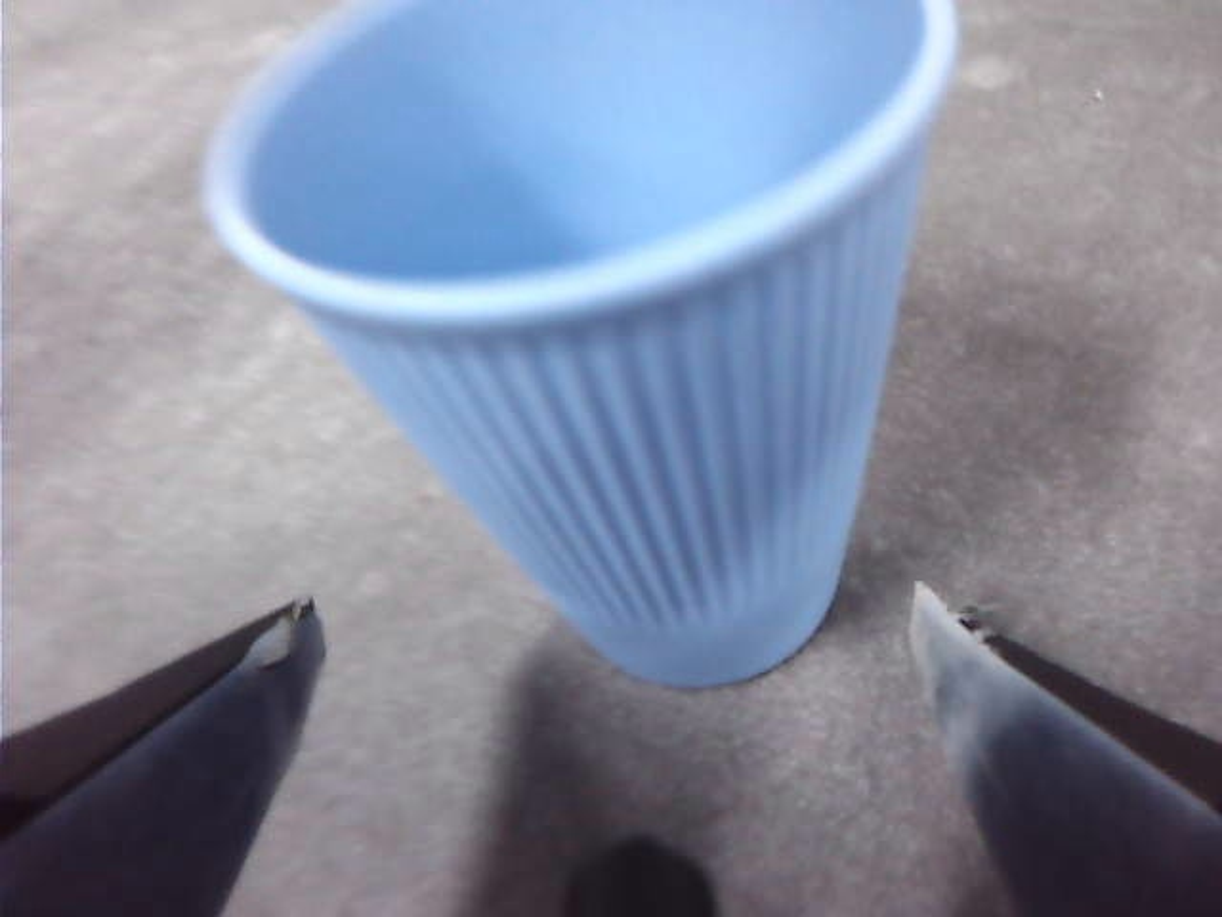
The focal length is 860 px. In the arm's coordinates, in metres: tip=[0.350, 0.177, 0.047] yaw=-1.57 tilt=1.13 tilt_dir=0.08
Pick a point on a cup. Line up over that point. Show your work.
Cup: pixel (632, 381)
Spot straight below the gripper: (625, 622)
Offset right in the image ~ 0.010 m
Offset up in the image ~ -0.012 m (as if seen from straight overhead; perspective puts the point's pixel above the landing spot)
Image right, in the arm's axes = (cos(yaw), sin(yaw)) = (cos(-1.57), sin(-1.57)) = (0.001, -1.000)
Image up, in the arm's axes = (-sin(yaw), cos(yaw)) = (1.000, 0.001)
Move = offset right * image right + offset up * image up = 0.010 * (0.001, -1.000) + (-0.012) * (1.000, 0.001) = (-0.012, -0.010) m
Goal = tip + move = (0.350, 0.177) + (-0.012, -0.010) = (0.338, 0.167) m
Length of the move = sqrt((-0.012)**2 + (-0.010)**2) = 0.016 m
Lined up to begin with (within 0.02 m)? 0.016 < 0.02, so yes
